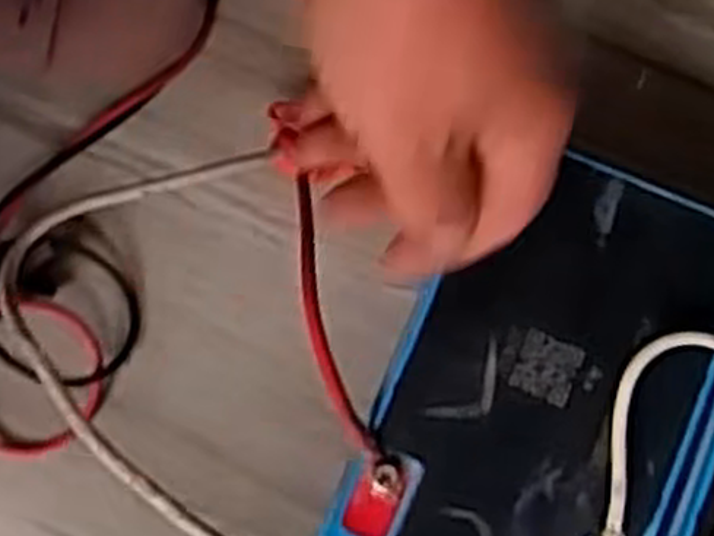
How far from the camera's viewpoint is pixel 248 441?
0.469m

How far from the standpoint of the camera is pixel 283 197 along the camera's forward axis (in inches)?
18.77

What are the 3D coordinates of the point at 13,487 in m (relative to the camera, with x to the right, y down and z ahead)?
(-0.136, 0.086, 0.476)

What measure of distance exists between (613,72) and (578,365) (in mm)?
161

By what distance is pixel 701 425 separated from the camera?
37.0 centimetres

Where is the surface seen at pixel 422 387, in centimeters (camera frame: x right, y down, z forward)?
(2.1, 3.8, 37.3)

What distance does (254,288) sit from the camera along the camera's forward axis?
0.479m

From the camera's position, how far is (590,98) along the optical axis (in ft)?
1.561

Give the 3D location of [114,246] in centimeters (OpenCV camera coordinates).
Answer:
(-10.0, -1.0, 47.8)

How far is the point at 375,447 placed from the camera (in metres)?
0.368

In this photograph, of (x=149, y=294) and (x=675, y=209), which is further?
(x=149, y=294)

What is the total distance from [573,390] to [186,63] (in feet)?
0.711

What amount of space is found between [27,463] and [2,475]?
0.44 inches

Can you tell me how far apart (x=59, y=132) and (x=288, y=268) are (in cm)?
11.2

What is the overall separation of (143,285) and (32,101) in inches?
3.59

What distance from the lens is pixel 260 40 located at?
48.7cm

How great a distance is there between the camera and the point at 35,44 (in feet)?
1.549

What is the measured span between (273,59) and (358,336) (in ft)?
0.405

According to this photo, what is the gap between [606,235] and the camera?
37.3 centimetres
